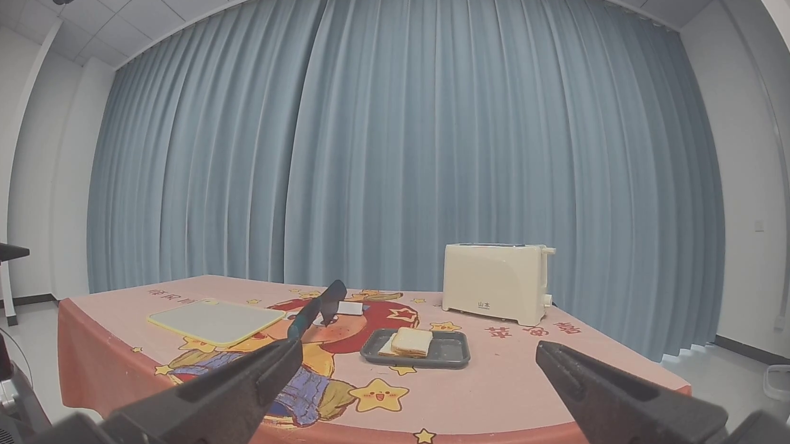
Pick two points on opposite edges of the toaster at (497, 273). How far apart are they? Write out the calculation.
True size ≈ 15.4 cm
Edges: (495, 317), (500, 244)
Apparent size = √((500 - 495)² + (317 - 244)²) = 73 px
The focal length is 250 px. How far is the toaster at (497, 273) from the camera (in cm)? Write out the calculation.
Distance from the camera = focal length × true size / apparent size = 250 × 15.4 / 73 = 52.7 cm
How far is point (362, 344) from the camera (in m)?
0.377
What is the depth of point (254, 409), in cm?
6.1
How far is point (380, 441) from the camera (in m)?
0.176
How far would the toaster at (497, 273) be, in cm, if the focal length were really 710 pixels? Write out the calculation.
Distance from the camera = focal length × true size / apparent size = 710 × 15.4 / 73 = 149.8 cm
